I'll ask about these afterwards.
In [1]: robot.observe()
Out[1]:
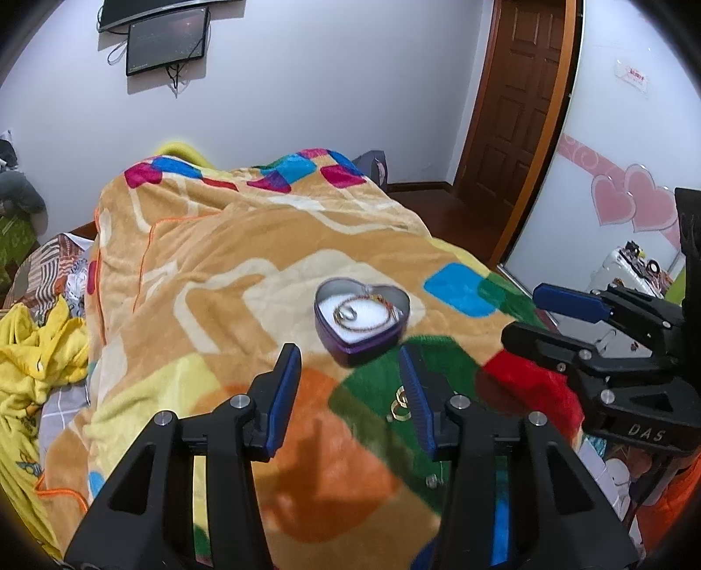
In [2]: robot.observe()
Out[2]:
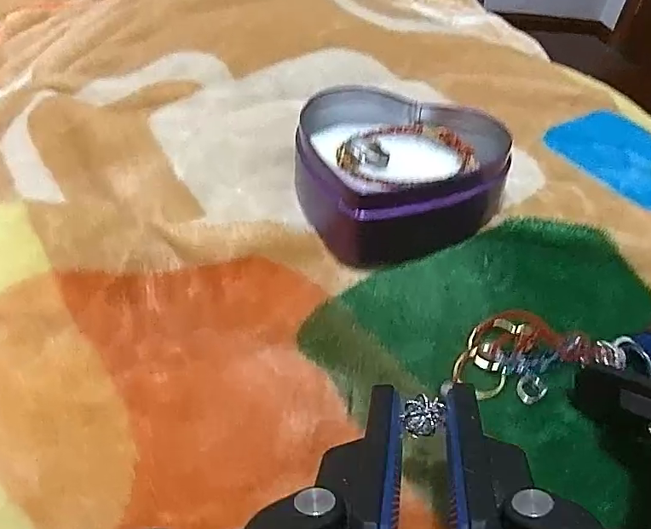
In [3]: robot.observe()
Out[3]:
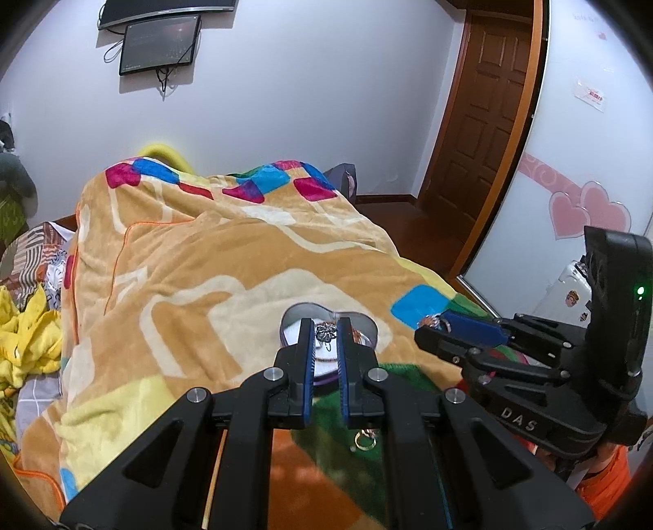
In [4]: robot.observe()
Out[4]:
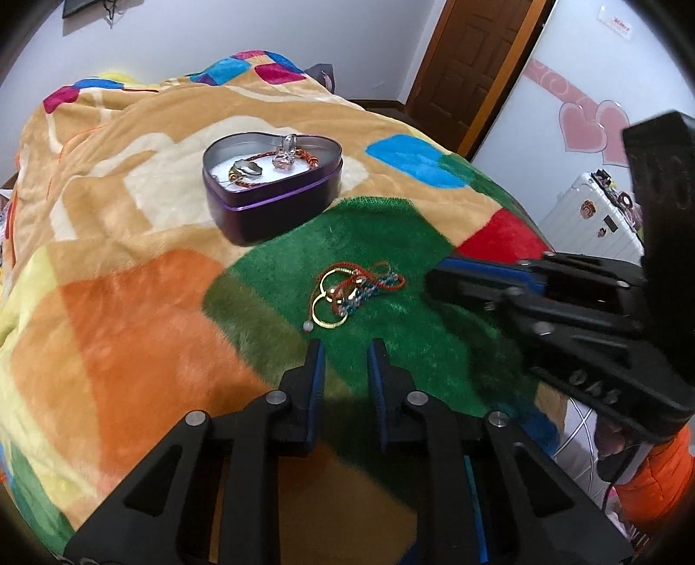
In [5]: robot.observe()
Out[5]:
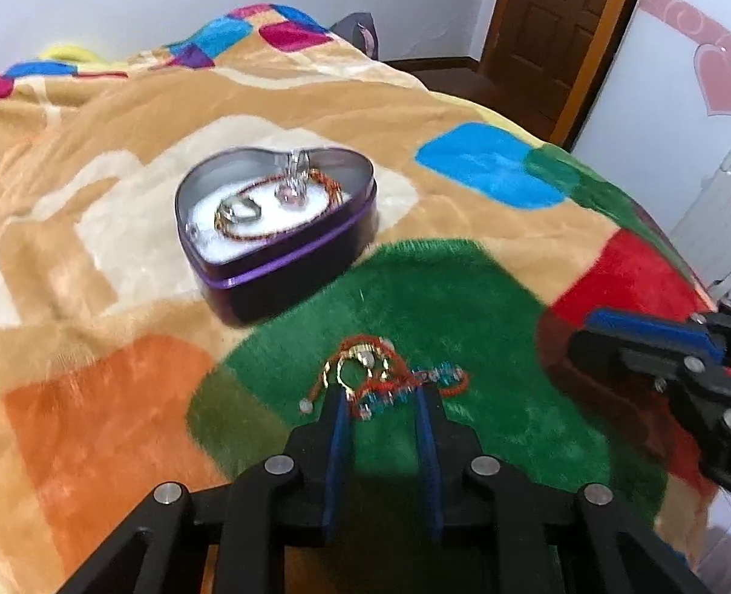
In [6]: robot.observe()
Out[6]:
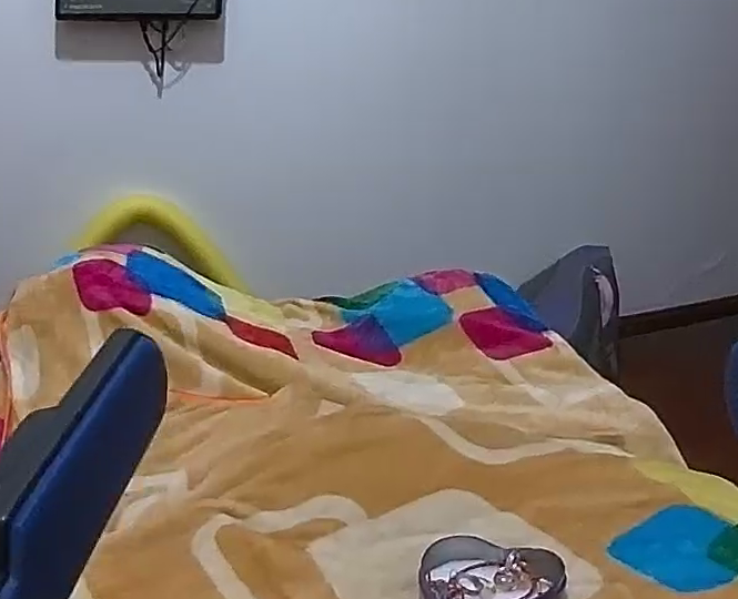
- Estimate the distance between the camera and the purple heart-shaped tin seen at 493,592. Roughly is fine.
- The depth is 17 inches.
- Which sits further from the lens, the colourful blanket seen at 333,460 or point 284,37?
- My answer is point 284,37.
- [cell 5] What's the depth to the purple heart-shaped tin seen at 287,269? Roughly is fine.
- Maybe 6 inches.
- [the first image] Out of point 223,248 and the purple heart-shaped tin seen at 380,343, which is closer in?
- The purple heart-shaped tin seen at 380,343, I think.
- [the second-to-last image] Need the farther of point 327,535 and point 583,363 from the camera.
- Probably point 583,363.
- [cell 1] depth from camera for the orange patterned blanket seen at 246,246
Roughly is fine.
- I'd say 13 inches.
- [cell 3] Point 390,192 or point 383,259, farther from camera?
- point 390,192
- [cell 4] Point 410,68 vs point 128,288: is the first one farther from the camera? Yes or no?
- Yes.
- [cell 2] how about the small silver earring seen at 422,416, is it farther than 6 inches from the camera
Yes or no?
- No.
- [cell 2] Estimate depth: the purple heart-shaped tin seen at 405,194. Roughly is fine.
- Maybe 8 inches.
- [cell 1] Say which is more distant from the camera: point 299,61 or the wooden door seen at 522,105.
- The wooden door seen at 522,105, it's more distant.
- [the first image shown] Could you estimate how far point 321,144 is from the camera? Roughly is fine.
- About 58 inches.
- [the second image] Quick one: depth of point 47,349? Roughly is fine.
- 5 inches from the camera.
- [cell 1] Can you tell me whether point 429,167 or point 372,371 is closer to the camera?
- The closer one is point 372,371.
